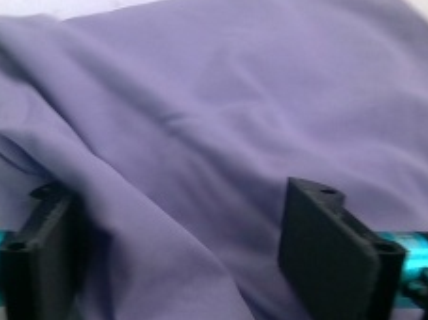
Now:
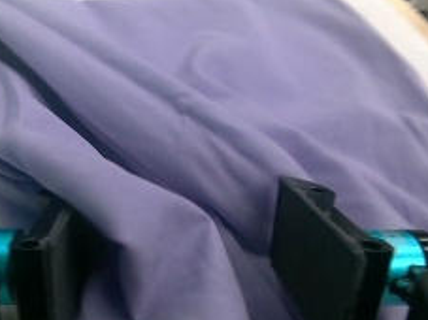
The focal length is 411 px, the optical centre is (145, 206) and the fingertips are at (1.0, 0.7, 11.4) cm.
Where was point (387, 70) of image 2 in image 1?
out of view
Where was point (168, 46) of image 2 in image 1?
[190, 49]
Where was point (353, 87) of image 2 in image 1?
[392, 72]
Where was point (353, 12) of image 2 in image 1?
out of view
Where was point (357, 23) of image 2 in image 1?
[395, 2]
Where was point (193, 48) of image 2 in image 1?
[220, 45]
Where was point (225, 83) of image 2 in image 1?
[251, 81]
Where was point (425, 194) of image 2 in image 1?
out of view
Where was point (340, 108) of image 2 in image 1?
[377, 95]
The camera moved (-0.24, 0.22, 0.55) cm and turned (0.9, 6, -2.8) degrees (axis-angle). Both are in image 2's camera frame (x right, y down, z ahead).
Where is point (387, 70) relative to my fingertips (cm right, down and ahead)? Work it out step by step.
Match in image 1: out of view, so can't triangulate
Depth by eye ≈ 19.4 cm
Right of the camera ≈ 11.6 cm
Down from the camera ≈ -6.5 cm
Offset = (right, down, depth) - fingertips = (11.6, -6.5, 19.4) - (1.0, 0.7, 11.4) = (10.6, -7.2, 8.0) cm
Between the fingers? no
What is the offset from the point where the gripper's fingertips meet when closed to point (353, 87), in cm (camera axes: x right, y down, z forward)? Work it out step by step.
Match in image 1: (392, 72)
Lens distortion: small
Corrected for the turn = (392, 72) rotated by (-0.9, -6, 2.8) degrees = (341, 97)
Shift in x = 341 - 353 = -12 px
Pixels from centre = 341 - 145 = 196 px
Depth = (focal length * move right - pixels from centre * move ahead) / shift = (411 * (-0.24) - 196 * 0.55) / (-12) = (-98.64 - 107.8) / (-12) = -206.44 / (-12) = 17.2 cm
Right of the camera ≈ 8.8 cm
Down from the camera ≈ -5.1 cm
Offset = (right, down, depth) - fingertips = (8.8, -5.1, 17.2) - (1.0, 0.7, 11.4) = (7.8, -5.8, 5.8) cm
Between the fingers? no
